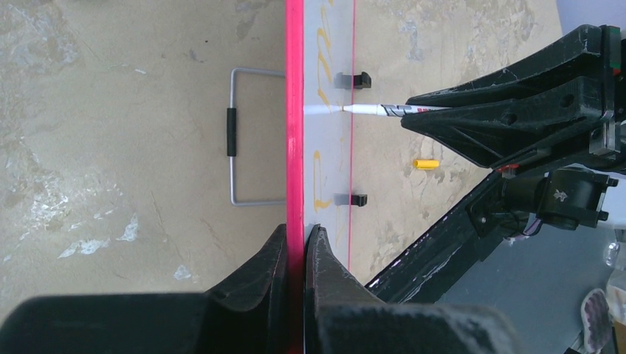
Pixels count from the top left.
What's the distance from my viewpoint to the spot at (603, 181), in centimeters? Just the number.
42.2

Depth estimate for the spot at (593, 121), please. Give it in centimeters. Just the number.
17.3

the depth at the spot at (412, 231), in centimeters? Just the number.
48.8

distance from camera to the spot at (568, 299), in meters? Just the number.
0.708

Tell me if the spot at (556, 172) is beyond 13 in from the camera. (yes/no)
Yes

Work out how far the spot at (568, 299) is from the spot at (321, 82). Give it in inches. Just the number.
33.6

